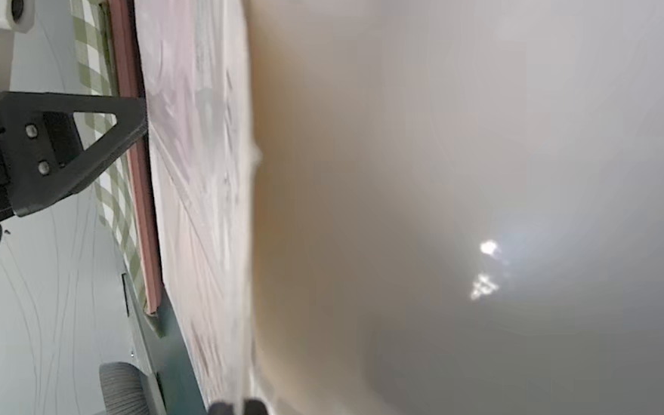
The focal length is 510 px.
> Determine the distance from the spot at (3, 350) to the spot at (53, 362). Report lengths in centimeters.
8.6 centimeters
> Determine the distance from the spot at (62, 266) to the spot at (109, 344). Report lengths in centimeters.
17.9 centimeters
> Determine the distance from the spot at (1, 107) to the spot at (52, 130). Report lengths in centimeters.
2.9 centimeters
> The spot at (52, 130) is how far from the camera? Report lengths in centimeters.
25.3 centimeters
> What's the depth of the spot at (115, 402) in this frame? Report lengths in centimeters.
55.4 centimeters
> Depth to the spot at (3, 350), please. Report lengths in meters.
0.752 meters
